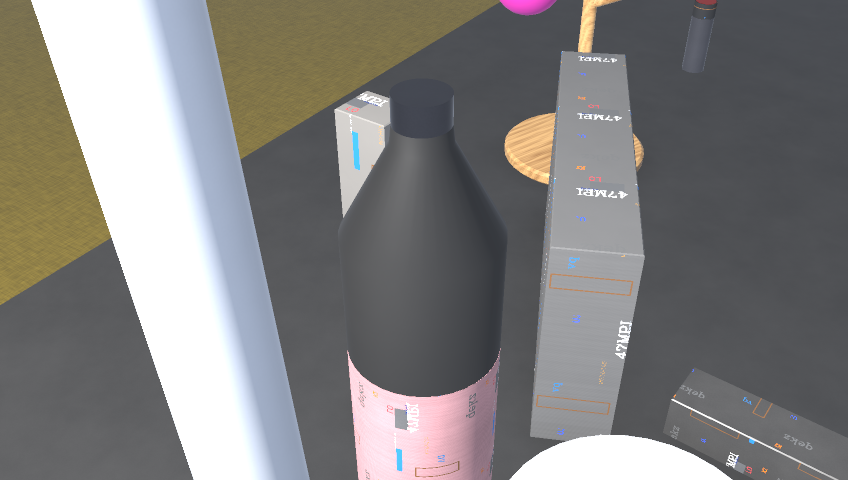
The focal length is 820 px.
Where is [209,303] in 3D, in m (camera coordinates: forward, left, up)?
(0.270, 0.071, -0.021)

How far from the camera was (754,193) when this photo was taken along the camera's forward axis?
873 mm

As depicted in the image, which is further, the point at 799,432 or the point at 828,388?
the point at 828,388

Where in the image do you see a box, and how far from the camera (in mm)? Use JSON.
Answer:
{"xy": [587, 251], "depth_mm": 501}

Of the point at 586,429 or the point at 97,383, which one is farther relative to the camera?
the point at 97,383

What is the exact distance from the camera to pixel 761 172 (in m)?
0.908

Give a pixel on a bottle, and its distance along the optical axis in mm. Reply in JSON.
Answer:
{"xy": [423, 300], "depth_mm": 394}

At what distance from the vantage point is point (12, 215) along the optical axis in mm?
1939

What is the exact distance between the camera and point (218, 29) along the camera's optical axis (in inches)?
112.70

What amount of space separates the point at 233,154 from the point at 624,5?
3.894 ft

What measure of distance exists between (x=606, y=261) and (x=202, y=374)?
291 millimetres

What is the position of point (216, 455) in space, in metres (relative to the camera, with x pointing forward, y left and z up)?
(0.309, 0.079, -0.082)

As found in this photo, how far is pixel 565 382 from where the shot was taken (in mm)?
569

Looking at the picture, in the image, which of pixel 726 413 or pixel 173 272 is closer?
pixel 173 272

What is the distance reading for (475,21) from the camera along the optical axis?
1.272m

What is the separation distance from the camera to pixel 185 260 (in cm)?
25.8

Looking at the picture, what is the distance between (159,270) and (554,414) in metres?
0.393

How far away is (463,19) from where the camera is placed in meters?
2.924

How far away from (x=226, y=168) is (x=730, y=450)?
0.458 m
